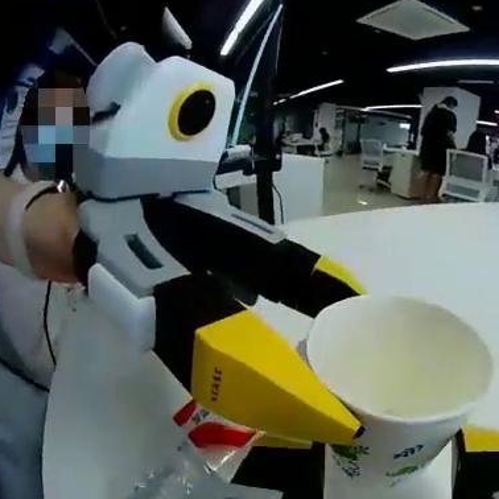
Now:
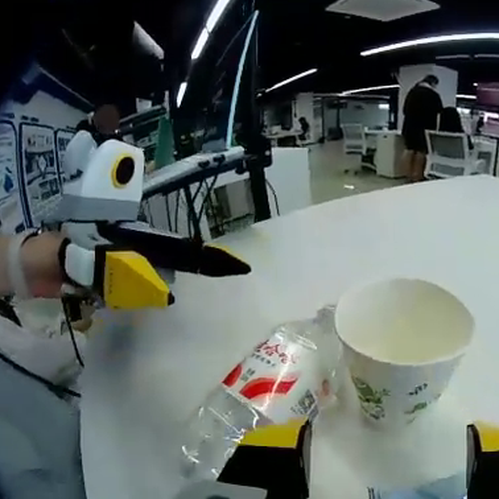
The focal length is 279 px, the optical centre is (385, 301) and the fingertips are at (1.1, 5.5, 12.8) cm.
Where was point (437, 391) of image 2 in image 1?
[431, 454]
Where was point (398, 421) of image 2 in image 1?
[376, 483]
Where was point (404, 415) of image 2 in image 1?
[386, 477]
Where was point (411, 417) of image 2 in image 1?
[394, 480]
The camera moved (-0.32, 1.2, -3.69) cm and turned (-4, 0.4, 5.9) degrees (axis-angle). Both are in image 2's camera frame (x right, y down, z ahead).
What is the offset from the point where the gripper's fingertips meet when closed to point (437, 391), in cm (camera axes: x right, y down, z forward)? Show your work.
Match in image 1: (431, 454)
Lens distortion: too large to triangulate
Estimated depth ≈ 14.3 cm
Right of the camera ≈ 2.8 cm
Down from the camera ≈ 4.8 cm
From the fingertips = (right, down, depth) − fingertips = (2.8, 4.8, 14.3) − (1.1, 5.5, 12.8) = (1.7, -0.7, 1.5) cm
Would the fingertips close on that exact spot? no
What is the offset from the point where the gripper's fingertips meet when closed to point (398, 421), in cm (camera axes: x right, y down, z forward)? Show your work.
Match in image 1: (376, 483)
Lens distortion: too large to triangulate
Estimated depth ≈ 15.8 cm
Right of the camera ≈ 0.8 cm
Down from the camera ≈ 7.3 cm
From the fingertips = (right, down, depth) − fingertips = (0.8, 7.3, 15.8) − (1.1, 5.5, 12.8) = (-0.3, 1.8, 3.0) cm
Would the fingertips close on that exact spot? no
